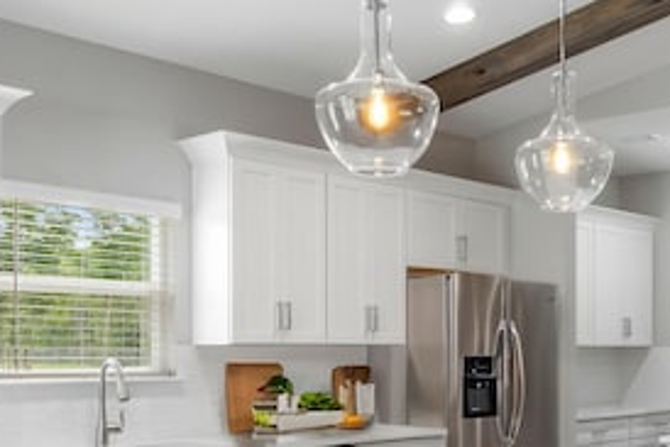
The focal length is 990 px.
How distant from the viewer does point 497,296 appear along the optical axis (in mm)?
5922

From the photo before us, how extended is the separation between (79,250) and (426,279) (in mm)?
1911

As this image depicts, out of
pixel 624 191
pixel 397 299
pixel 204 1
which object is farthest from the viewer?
pixel 624 191

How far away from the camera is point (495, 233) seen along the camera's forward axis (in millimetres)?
6548

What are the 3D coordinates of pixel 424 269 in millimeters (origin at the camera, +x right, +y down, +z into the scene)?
(544, 281, 6027)

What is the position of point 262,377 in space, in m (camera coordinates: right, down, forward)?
(-0.38, 0.84, 5.45)

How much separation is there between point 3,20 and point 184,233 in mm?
1251

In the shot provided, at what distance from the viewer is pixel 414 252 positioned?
5.92 meters

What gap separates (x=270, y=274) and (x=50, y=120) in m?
1.23

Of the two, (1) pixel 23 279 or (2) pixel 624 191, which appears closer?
(1) pixel 23 279

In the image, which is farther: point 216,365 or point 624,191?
point 624,191

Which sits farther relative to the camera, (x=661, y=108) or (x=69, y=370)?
(x=661, y=108)

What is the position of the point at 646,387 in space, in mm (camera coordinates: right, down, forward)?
(2505, 1307, 7664)

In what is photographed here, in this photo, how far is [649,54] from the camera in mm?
5783

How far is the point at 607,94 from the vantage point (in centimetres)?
623

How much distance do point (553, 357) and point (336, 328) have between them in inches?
67.7

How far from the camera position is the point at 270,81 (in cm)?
574

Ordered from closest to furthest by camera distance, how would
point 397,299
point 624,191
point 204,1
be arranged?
point 204,1
point 397,299
point 624,191

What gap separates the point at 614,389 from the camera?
7.72 m

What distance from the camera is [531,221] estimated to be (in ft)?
21.6

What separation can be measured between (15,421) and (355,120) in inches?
107

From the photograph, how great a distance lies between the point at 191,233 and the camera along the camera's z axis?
5.31 m

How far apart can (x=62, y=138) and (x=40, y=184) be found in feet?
0.83
